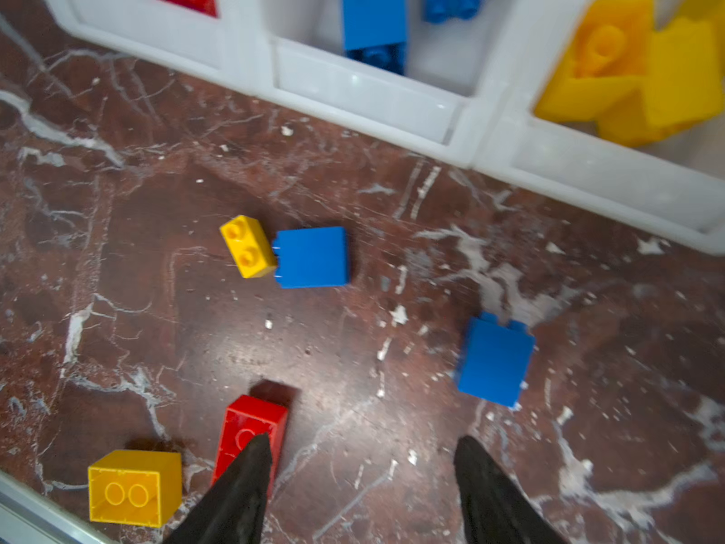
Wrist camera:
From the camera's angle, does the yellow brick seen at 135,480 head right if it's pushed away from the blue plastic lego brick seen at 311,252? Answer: no
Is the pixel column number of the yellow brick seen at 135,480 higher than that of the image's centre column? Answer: no
